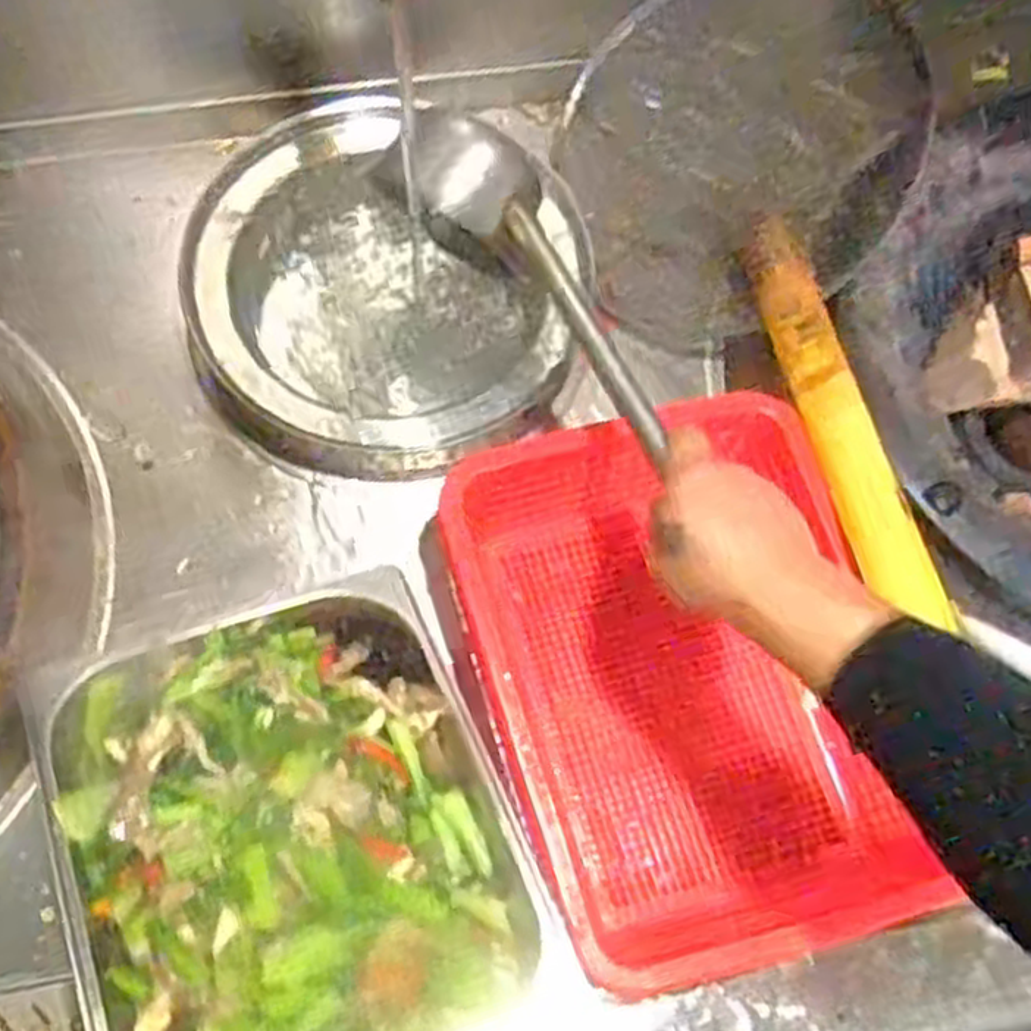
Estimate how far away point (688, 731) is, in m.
0.66
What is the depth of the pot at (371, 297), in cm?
81.4
